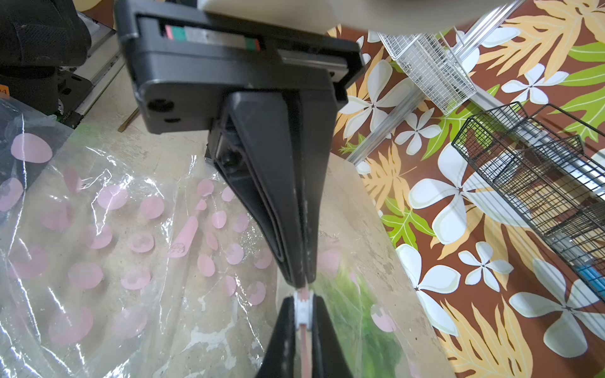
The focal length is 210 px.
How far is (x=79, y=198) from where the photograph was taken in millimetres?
243

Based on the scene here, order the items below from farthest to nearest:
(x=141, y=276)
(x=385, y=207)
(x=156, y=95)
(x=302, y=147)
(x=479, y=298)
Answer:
(x=385, y=207) > (x=479, y=298) > (x=141, y=276) > (x=302, y=147) > (x=156, y=95)

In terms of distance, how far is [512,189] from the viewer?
46.8 centimetres

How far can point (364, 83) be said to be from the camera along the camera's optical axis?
65.5 centimetres

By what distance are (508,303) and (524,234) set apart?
0.459 ft

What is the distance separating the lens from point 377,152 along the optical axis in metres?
0.808

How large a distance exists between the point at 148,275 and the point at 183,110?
0.238 meters

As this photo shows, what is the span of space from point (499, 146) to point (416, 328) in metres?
0.442

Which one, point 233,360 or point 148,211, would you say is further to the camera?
point 148,211

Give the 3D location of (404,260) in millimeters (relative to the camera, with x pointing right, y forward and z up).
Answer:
(306, 631, -201)

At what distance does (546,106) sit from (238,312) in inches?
28.10

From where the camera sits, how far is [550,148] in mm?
421

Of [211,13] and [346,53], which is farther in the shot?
[346,53]

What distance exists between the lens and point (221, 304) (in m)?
0.264

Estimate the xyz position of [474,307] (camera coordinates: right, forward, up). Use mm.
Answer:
(393, 481, -253)

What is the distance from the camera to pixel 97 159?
28.0 cm

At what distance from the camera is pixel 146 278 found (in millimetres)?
235
